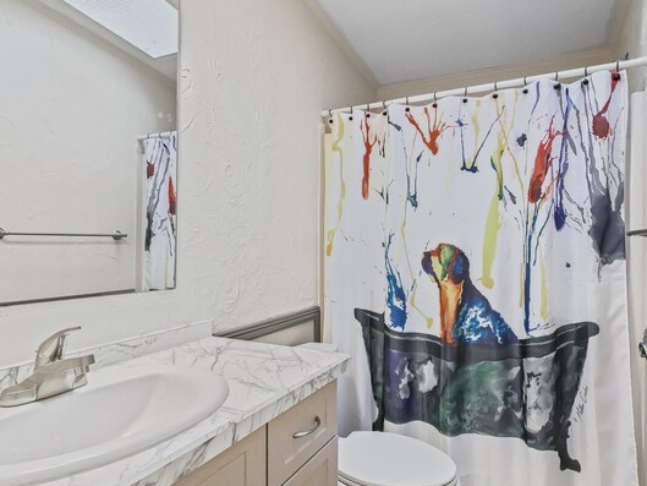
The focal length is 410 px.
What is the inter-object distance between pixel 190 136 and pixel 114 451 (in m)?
0.99

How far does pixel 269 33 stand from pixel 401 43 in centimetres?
98

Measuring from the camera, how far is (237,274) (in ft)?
4.89

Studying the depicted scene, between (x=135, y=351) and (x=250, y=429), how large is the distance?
0.51 meters

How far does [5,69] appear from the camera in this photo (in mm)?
843

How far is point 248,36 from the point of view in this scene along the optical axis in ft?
5.25

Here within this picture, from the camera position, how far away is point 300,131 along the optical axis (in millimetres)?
1987

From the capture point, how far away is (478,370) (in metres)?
1.77

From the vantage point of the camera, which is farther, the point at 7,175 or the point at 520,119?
the point at 520,119

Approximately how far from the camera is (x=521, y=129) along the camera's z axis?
1.76 metres

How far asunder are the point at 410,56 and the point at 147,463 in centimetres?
261

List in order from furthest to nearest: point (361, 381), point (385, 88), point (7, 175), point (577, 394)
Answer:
point (385, 88) > point (361, 381) > point (577, 394) > point (7, 175)

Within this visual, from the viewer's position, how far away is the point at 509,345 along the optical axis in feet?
5.69

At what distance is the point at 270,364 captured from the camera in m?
1.00

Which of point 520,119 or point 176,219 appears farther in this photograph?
point 520,119

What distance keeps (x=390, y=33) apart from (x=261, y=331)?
176 cm

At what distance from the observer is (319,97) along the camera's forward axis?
2188mm

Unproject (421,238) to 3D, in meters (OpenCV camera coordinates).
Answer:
(0.44, -0.02, 1.87)

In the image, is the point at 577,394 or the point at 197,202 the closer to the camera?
the point at 197,202

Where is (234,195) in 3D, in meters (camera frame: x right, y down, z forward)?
(-0.33, -0.17, 1.48)

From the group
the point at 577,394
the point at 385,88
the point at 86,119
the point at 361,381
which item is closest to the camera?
the point at 86,119

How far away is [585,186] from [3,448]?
1.93 m

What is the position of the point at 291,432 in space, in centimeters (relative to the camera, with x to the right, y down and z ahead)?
(-7, 41, 87)
